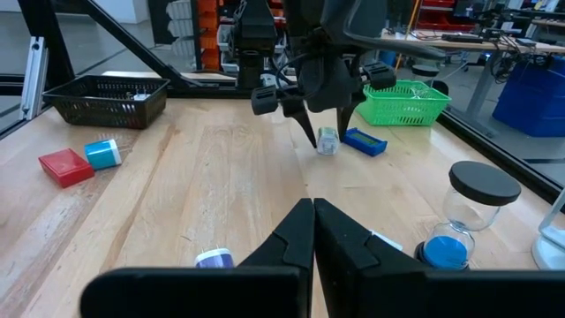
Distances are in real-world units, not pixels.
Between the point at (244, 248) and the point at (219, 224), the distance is 4.1 centimeters.
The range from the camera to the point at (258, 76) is 59.0 centimeters.
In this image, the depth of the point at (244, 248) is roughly 26.9 centimeters.
